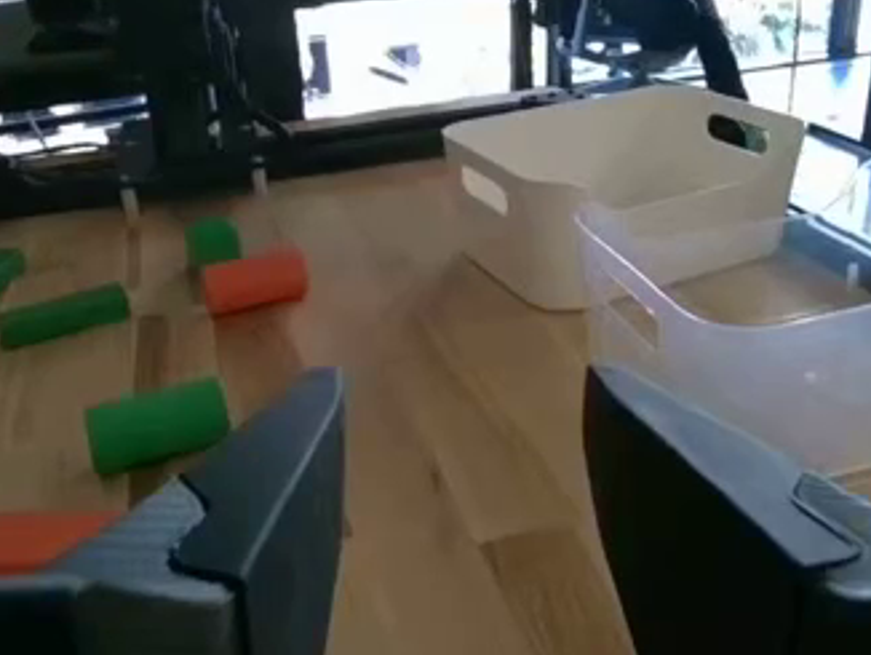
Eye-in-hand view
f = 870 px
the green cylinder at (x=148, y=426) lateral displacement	119 millimeters left
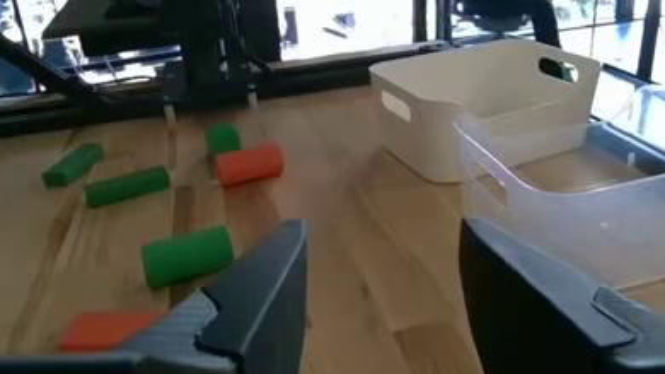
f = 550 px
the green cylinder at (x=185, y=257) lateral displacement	117 millimeters left
